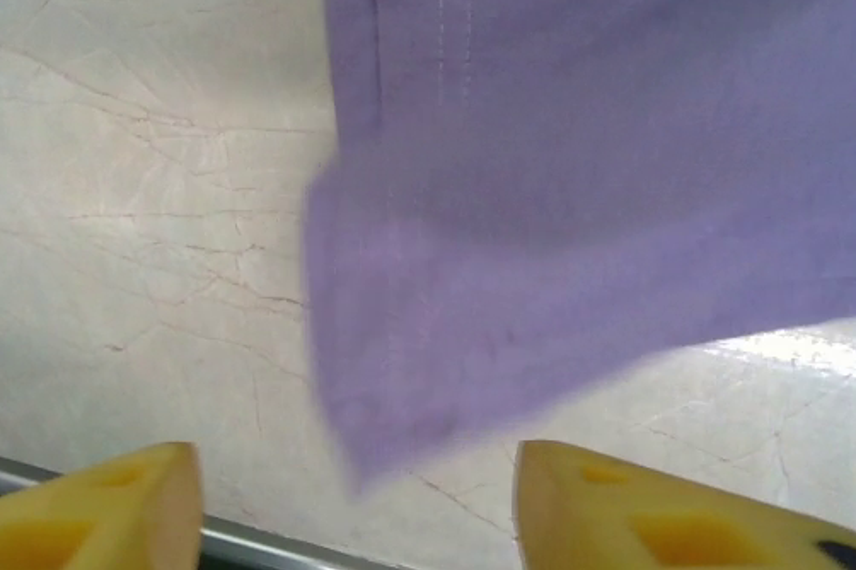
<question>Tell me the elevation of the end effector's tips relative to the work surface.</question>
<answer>Approx. 3.5 in</answer>
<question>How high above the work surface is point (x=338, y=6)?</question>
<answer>Approx. 0.0 in</answer>
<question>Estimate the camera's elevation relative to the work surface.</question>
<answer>Approx. 6.5 in</answer>
